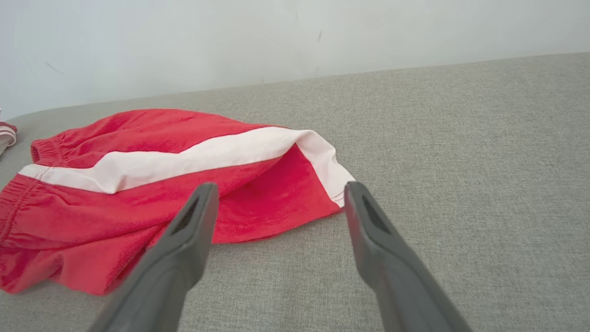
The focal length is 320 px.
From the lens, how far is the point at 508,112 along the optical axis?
0.911ft

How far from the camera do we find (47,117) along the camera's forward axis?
48.8 cm

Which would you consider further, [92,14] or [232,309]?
[92,14]

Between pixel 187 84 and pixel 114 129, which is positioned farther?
pixel 187 84

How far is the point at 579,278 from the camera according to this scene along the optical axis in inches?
6.74

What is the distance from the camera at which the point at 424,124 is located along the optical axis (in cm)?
28.4

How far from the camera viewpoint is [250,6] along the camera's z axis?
19.48 inches

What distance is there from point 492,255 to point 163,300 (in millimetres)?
190

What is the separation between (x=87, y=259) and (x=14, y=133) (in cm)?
35.3

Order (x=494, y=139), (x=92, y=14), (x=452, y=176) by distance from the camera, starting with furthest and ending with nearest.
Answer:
(x=92, y=14), (x=494, y=139), (x=452, y=176)

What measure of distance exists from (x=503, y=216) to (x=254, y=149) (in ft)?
0.561

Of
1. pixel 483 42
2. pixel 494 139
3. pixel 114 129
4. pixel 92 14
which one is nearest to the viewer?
pixel 494 139

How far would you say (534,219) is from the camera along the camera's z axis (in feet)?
0.654

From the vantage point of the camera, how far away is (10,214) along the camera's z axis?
0.203 meters

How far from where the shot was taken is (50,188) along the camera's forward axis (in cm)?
21.7

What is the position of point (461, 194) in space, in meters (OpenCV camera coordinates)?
(0.115, 0.019, 0.222)

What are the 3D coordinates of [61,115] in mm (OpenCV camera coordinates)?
(-365, -78, 480)

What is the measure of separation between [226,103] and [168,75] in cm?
29.0

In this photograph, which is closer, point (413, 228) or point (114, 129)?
point (413, 228)

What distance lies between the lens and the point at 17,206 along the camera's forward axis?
204mm

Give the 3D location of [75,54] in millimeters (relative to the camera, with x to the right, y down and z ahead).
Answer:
(-438, -222, 607)

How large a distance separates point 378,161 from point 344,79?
170mm

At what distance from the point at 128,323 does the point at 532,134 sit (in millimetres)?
300
